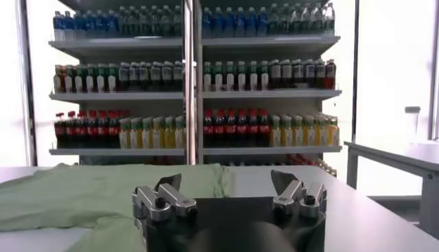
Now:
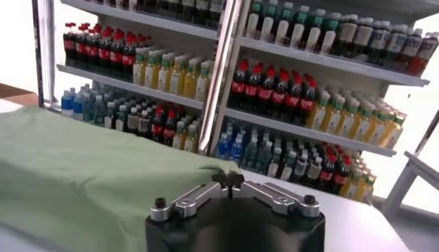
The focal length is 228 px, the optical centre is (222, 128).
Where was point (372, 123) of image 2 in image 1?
[316, 130]
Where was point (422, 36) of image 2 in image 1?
[325, 63]
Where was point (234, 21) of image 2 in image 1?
[194, 82]
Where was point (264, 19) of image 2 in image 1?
[215, 76]
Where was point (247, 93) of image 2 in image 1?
[217, 132]
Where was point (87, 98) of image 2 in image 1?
hidden
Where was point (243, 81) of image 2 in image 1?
[212, 124]
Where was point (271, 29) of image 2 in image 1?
[222, 82]
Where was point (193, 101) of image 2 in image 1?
[175, 150]
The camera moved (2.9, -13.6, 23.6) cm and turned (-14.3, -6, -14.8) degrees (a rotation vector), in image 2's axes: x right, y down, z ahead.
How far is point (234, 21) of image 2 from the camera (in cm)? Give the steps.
Same point in image 1: (194, 82)
Lens distortion: small
With the camera's turn undone = (194, 82) rotated by (14.3, 6, 14.8) degrees = (238, 16)
Disparity in y = 16 - 21 = -5 px, too small to triangulate
Depth by eye ≈ 99.1 cm
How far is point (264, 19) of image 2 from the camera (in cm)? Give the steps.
Same point in image 1: (215, 76)
Lens distortion: small
With the camera's turn undone = (215, 76) rotated by (14.3, 6, 14.8) degrees = (262, 14)
Disparity in y = 14 - 19 = -5 px, too small to triangulate
Depth by eye ≈ 106.7 cm
